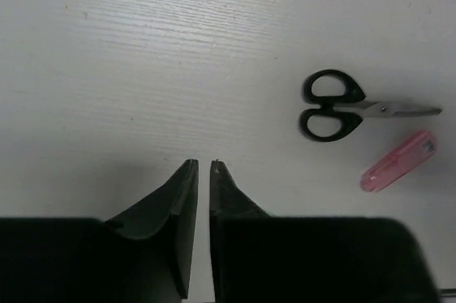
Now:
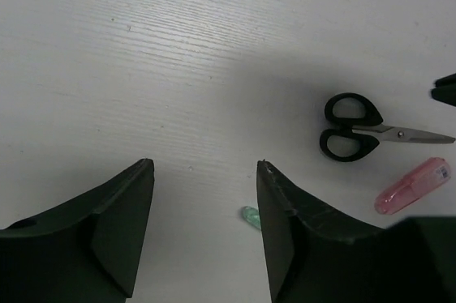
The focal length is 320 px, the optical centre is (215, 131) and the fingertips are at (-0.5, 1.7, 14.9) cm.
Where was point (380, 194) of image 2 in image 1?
[366, 171]
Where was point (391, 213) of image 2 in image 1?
[377, 190]
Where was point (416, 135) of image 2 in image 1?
[401, 109]
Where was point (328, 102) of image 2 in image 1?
[306, 81]
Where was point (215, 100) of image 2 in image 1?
[186, 86]
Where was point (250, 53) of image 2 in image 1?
[220, 34]
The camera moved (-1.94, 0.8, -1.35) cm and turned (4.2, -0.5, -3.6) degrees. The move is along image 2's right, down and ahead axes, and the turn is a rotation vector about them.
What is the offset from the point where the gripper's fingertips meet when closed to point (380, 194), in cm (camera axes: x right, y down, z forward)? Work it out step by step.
Match in image 1: (366, 171)
Lens distortion: small, but the point shifts too little to triangulate reliably
Depth ≈ 31.7 cm
Right of the camera ≈ 16.6 cm
Down from the camera ≈ 6.3 cm
Offset = (right, down, depth) − fingertips = (16.6, 6.3, 31.7) − (-0.5, 1.7, 14.9) = (17.1, 4.6, 16.8) cm
Would closing now pinch that exact spot? no
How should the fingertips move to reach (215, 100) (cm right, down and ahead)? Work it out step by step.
Match in image 1: (186, 86)
Lens distortion: small
Corrected for the turn = (186, 86) rotated by (-4.2, 0.5, 3.6) degrees = (191, 108)
Shift in x = 191 − 215 = -24 px
Pixels from centre = 191 − 215 = -24 px
Depth = (focal length × move right − pixels from centre × move ahead) / shift = (320 × (-1.94) − (-24) × (-1.35)) / (-24) = (-620.8 − 32.4) / (-24) = -653.2 / (-24) = 27.2 cm
Right of the camera = (x − centre x) × depth / focal length = (215 − 215) × 27.2 / 320 = 0.0 cm
Down from the camera = (y − centre y) × depth / focal length = (100 − 131) × 27.2 / 320 = -2.6 cm
Offset = (right, down, depth) − fingertips = (0.0, -2.6, 27.2) − (-0.5, 1.7, 14.9) = (0.5, -4.3, 12.3) cm
Would closing now pinch that exact spot? no
